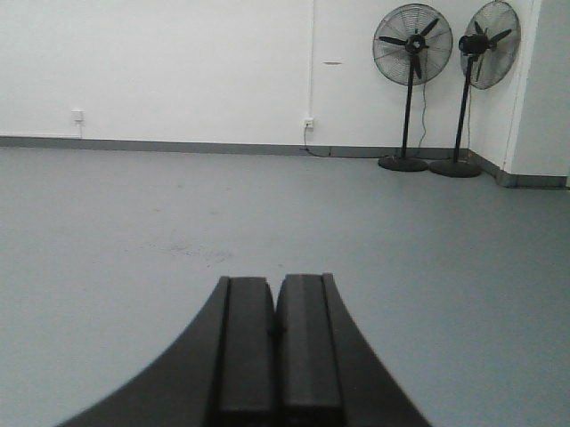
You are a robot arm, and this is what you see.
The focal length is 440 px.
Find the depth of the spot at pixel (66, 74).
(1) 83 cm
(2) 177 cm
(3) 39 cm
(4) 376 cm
(4) 376 cm
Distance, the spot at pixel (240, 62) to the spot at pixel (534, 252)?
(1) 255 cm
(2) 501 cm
(1) 255 cm
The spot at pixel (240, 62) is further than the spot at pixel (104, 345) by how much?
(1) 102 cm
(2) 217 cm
(2) 217 cm
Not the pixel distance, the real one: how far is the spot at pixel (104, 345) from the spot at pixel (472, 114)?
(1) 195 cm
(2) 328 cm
(2) 328 cm
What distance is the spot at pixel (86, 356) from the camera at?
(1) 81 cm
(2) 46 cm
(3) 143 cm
(3) 143 cm
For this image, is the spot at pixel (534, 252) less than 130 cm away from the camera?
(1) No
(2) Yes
(1) No
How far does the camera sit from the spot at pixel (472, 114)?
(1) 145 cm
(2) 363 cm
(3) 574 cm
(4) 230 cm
(2) 363 cm
